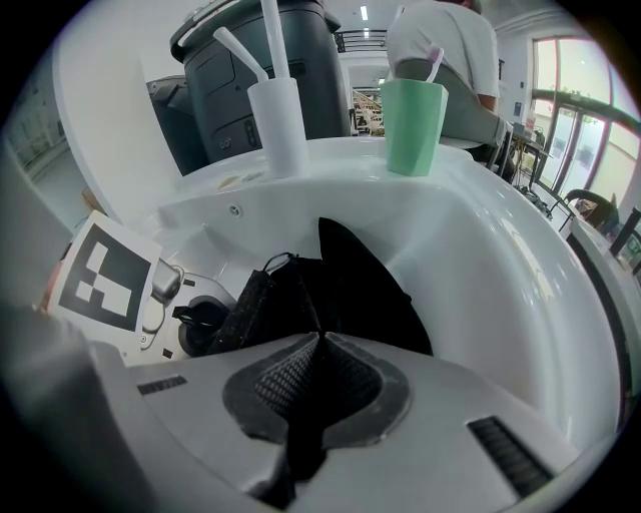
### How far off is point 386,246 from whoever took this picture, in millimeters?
Roughly 183 millimeters.

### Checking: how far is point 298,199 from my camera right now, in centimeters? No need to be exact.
Roughly 18 centimeters.

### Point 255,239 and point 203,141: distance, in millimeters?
Roughly 563 millimeters.

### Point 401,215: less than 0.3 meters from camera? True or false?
True.

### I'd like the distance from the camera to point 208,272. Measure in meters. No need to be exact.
Roughly 0.25 meters.

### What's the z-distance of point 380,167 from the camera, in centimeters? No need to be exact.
Roughly 16 centimeters.

